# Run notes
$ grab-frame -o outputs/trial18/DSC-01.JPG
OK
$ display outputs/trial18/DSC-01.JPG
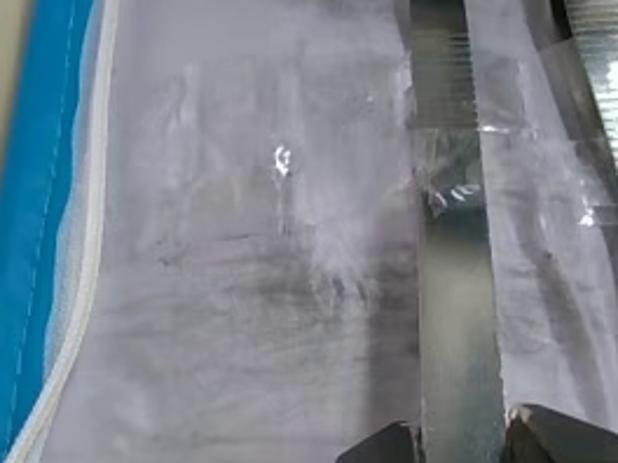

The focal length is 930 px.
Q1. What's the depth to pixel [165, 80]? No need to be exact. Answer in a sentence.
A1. I'd say 16cm.

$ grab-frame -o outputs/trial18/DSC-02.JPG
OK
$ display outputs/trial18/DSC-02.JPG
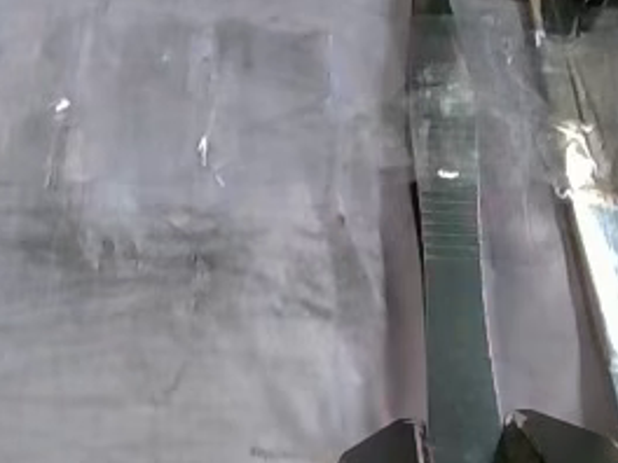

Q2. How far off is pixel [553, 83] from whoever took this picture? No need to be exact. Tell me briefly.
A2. 14cm or so.

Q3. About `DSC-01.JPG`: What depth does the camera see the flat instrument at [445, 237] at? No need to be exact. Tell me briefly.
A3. Maybe 13cm.

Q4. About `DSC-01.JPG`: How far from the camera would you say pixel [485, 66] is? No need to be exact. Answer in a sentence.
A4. Pixel [485, 66] sits about 15cm away.

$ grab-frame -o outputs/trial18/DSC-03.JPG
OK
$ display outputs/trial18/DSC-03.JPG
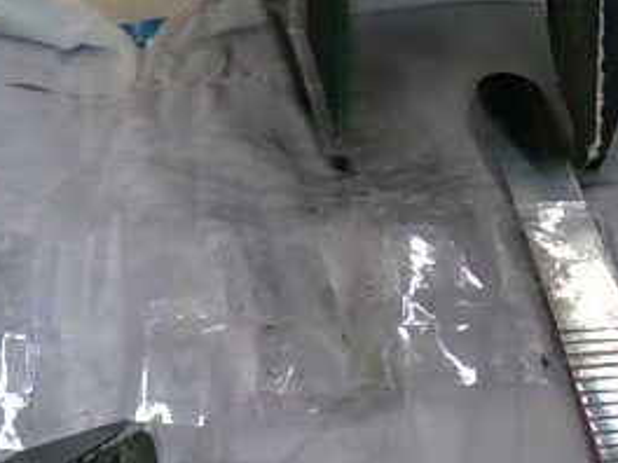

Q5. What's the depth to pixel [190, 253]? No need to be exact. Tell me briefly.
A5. Maybe 12cm.

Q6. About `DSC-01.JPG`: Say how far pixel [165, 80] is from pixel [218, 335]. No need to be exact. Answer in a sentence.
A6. I'd say 5cm.

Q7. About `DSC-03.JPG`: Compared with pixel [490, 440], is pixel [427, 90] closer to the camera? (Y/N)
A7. N.

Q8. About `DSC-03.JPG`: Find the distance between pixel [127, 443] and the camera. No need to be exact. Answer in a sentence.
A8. I'd say 9cm.

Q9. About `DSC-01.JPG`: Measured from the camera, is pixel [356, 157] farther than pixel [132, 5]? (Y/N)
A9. N.

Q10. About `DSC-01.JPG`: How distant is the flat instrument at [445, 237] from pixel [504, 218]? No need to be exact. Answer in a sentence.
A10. I get 1cm.

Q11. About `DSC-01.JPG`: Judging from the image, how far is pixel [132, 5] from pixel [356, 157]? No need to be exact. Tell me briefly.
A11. 5cm or so.

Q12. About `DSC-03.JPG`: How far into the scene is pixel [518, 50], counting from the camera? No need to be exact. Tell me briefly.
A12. Looks like 16cm.

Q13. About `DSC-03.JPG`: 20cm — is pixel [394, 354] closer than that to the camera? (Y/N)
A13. Y.

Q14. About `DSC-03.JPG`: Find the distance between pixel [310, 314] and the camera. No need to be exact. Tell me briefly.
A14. 11cm from the camera.

